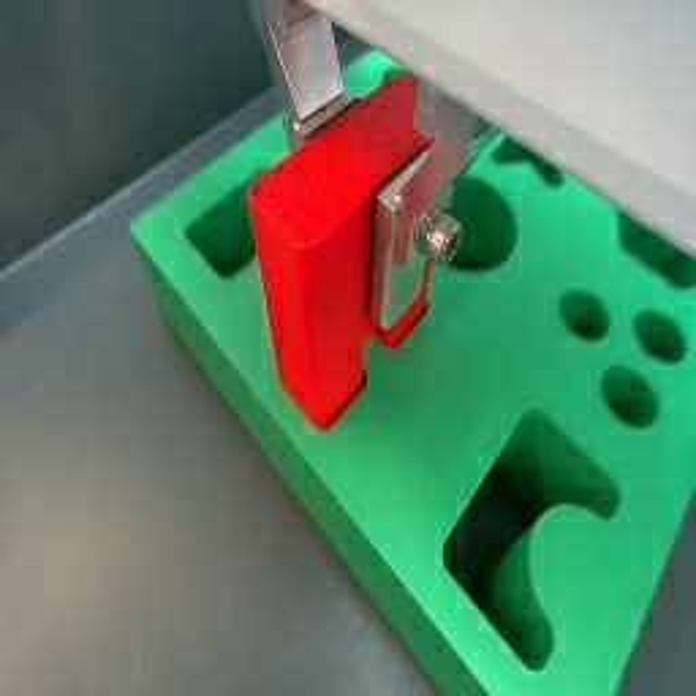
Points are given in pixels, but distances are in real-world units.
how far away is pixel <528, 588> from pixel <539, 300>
About 3.6 inches.
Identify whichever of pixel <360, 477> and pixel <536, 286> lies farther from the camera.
Pixel <536, 286>.
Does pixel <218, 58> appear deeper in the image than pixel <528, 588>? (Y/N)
Y.
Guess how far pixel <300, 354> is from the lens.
About 5.2 inches.
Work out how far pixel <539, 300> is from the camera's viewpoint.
About 7.2 inches.
